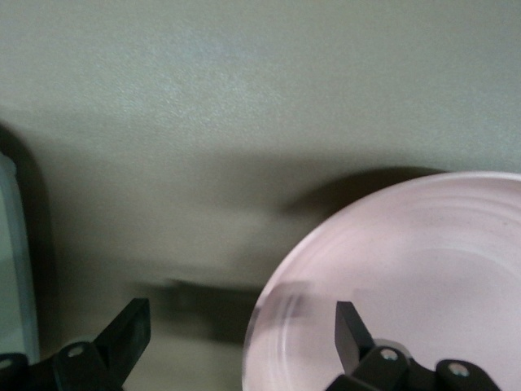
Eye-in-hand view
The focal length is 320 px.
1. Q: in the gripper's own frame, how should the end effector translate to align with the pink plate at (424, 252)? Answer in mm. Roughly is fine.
Right 92 mm, then up 35 mm
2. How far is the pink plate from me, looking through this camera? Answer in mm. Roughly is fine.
158 mm
